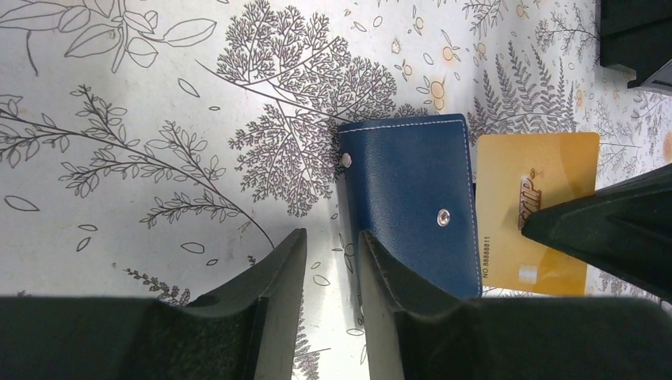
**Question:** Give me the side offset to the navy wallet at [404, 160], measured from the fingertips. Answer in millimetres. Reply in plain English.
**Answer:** The lateral shift required before the jaws line up with the navy wallet at [404, 160] is 33 mm to the right.

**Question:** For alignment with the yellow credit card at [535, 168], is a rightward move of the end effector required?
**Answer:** Yes.

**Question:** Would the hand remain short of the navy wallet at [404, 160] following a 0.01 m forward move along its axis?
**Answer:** Yes.

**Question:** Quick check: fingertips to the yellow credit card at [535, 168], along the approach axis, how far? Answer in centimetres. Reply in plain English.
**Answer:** Along where the gripper points, the separation between its tips and the yellow credit card at [535, 168] is 3.8 cm.

